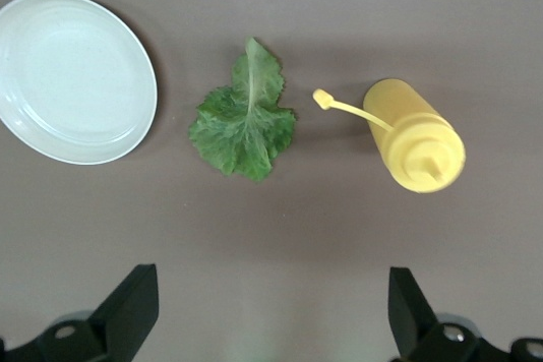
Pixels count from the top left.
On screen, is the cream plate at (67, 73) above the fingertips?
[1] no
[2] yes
2
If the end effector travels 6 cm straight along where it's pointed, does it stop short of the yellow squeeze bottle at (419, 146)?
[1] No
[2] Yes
2
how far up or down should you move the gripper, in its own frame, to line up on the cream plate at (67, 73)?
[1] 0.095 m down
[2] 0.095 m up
2
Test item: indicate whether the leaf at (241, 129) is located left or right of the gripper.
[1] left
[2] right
1
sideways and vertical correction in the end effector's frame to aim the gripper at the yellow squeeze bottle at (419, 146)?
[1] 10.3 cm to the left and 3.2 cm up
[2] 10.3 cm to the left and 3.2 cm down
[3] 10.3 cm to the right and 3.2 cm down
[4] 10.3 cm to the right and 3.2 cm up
4
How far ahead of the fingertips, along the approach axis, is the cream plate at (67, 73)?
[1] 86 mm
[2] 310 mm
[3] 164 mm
2
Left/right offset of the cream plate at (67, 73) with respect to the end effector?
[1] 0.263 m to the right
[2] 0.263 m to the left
2
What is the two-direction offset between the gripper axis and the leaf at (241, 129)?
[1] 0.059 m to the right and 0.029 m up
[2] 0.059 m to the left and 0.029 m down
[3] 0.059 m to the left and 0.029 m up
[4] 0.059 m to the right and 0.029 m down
3
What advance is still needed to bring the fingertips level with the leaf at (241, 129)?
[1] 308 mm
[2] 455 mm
1
